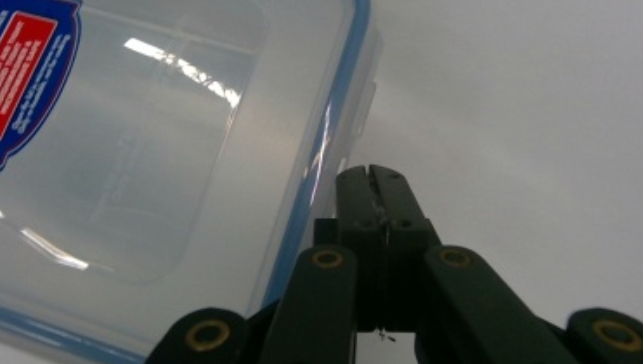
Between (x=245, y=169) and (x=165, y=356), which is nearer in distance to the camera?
(x=165, y=356)

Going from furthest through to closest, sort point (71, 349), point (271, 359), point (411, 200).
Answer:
point (71, 349) > point (411, 200) > point (271, 359)

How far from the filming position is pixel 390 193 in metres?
0.095

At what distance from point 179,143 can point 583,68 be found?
8.00 inches

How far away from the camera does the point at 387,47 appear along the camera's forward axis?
0.189 meters

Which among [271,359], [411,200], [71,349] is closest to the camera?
[271,359]

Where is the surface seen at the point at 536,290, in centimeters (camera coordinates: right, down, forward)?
(9.8, 4.9, 16.8)

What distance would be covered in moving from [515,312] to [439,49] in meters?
0.160

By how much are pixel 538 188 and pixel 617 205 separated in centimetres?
3.7

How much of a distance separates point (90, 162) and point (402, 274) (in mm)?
170

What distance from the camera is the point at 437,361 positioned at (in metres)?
0.068

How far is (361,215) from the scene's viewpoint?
0.281 feet

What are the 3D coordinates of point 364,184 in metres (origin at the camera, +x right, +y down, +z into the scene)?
(0.012, 0.001, 0.105)

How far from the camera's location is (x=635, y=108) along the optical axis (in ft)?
0.581

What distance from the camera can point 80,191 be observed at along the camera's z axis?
18.6cm

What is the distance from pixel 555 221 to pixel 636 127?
0.063 meters

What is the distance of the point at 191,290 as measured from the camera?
0.565 ft

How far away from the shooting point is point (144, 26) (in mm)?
194

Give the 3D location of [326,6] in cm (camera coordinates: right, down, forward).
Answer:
(0.3, -8.9, 18.8)

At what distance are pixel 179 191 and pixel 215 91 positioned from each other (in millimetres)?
52

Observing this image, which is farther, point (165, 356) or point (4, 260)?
point (4, 260)

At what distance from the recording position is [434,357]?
0.069 metres

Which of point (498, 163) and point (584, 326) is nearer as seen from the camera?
point (584, 326)
